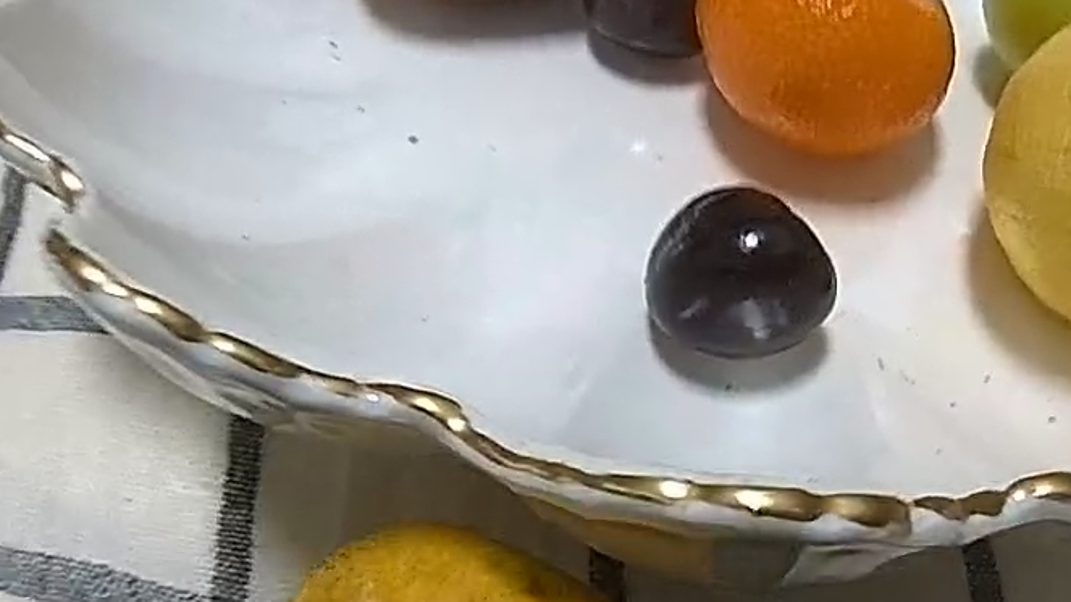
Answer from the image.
Imagine wiping the image blank with a sideways stroke beginning at the right border. Does the small mandarin near [823, 23] vanish ahead of the centre point?
yes

Reading the picture downward from its upper edge, which comes last, the small mandarin near [823, 23] or the dark cherry near [742, 278]?
the dark cherry

Would rotating the camera to the right push the dark cherry near [742, 278] further from the centre of view?
no

